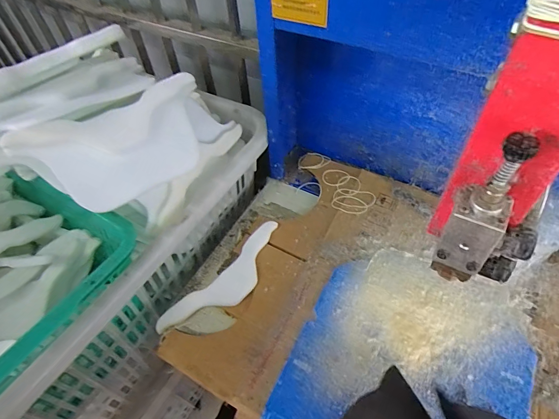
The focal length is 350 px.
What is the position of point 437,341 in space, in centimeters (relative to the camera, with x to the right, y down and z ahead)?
(22.2, 18.6, 48.9)

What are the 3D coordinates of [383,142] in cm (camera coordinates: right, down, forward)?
(19.8, -12.7, 66.2)

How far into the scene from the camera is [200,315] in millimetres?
548

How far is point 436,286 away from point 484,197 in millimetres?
339

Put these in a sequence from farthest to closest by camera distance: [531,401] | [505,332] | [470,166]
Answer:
[505,332]
[531,401]
[470,166]

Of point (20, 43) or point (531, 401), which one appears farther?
point (20, 43)

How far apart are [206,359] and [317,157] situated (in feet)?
1.481

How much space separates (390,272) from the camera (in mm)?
564

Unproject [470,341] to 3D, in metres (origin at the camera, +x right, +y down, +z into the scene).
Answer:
(0.267, 0.186, 0.489)

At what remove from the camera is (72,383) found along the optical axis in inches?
19.09

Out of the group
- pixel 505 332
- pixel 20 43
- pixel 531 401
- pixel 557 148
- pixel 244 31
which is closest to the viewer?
pixel 557 148

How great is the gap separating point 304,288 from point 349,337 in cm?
10.1

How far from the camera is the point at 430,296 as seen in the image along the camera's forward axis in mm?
531

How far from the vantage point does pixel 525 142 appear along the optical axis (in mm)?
207

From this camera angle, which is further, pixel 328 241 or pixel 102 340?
pixel 328 241

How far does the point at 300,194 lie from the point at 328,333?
0.935ft

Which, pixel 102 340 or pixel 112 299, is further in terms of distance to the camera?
pixel 102 340

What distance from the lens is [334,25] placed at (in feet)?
1.414

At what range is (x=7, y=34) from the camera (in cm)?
116.3

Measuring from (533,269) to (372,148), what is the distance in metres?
0.333

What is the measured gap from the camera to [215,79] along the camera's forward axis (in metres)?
0.834

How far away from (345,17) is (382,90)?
19.4 centimetres

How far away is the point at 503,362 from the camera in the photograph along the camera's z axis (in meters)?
0.470
